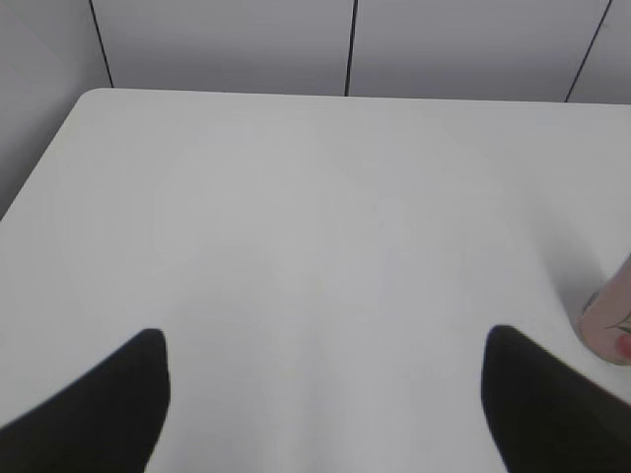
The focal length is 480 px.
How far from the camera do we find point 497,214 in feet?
1.839

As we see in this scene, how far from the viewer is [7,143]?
0.574 m

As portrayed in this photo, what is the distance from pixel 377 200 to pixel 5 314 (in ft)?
1.260

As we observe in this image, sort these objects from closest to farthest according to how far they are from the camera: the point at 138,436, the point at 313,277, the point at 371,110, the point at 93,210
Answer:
the point at 138,436 < the point at 313,277 < the point at 93,210 < the point at 371,110

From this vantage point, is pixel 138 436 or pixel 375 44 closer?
pixel 138 436

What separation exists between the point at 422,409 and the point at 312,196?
0.873ft

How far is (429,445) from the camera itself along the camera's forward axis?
0.367 m

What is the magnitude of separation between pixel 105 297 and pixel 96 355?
0.196 ft

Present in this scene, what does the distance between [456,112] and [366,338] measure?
1.379 feet

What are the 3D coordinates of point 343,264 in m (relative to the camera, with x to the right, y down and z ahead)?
(0.029, 0.045, 0.491)

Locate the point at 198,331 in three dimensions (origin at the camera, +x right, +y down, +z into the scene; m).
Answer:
(-0.102, 0.098, 0.426)

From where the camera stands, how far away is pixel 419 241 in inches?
20.50

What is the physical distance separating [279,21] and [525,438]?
73.3cm

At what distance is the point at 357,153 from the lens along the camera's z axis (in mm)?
630

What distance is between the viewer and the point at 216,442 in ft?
1.178

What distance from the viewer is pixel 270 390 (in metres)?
0.390

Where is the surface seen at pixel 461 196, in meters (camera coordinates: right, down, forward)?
(0.175, -0.028, 0.580)

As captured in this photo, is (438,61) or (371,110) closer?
(371,110)

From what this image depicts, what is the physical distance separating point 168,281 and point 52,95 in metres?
0.356

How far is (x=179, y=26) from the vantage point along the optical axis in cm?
73.4

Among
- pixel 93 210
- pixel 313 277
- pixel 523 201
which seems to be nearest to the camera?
pixel 313 277

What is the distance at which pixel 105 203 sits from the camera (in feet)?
1.754

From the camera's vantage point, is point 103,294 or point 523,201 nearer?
point 103,294
